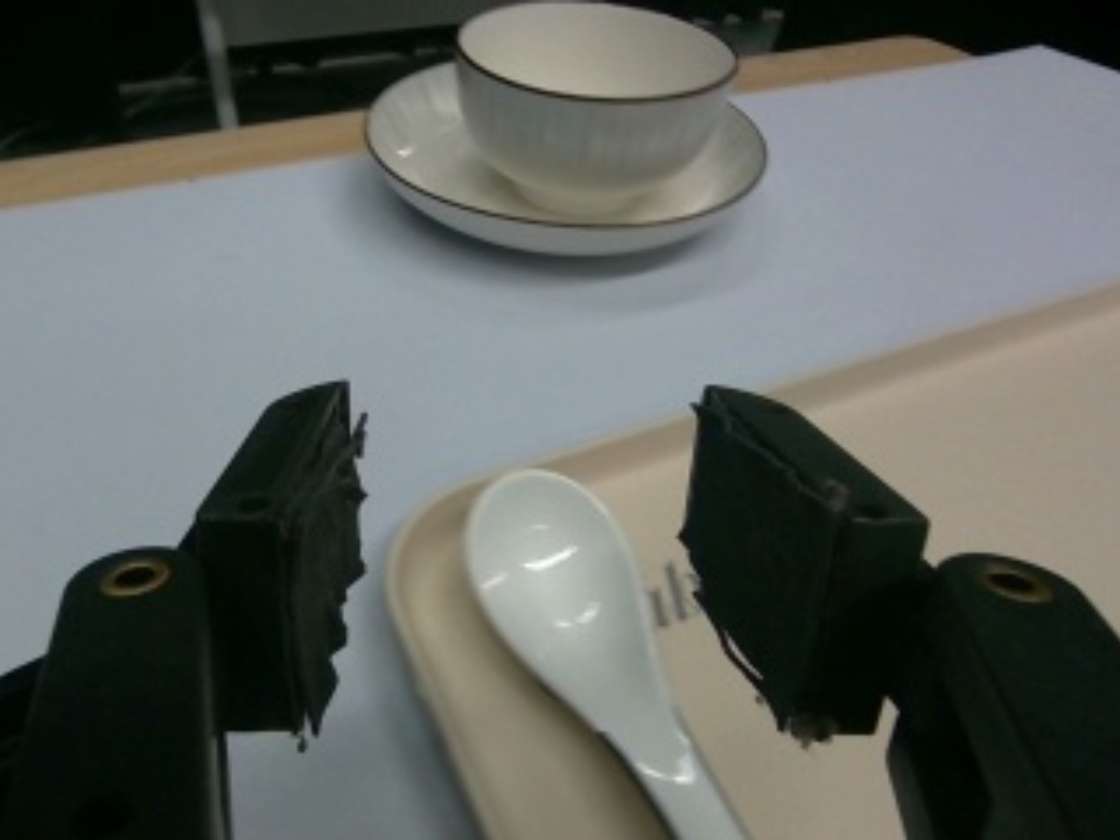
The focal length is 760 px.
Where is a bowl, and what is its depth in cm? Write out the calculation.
Position in the image: (610, 124)
Edges: (463, 110), (722, 110)
Span in pixels = 722 - 463 = 259 px
Physical span ~ 10.0 cm
Depth = focal length * physical span / span in pixels = 760 * 10.0 / 259 = 29.3 cm
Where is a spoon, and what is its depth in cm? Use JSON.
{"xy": [551, 561], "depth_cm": 20.6}
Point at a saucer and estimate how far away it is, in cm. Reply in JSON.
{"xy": [484, 215], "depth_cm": 29.0}
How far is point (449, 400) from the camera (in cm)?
26.2
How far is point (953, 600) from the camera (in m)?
0.068
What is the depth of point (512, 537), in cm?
20.8
